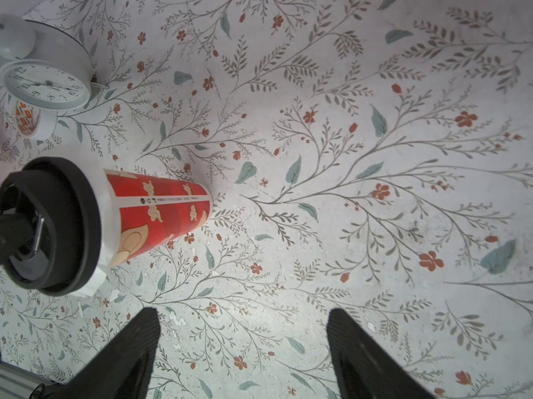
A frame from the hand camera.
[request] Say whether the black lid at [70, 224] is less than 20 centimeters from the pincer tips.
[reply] yes
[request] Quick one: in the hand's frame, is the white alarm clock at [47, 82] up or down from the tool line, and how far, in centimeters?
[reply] up by 8.0 centimeters
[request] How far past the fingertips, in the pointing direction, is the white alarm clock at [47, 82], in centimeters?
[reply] 30.2 centimeters
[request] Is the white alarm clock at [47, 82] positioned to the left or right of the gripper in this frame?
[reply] left
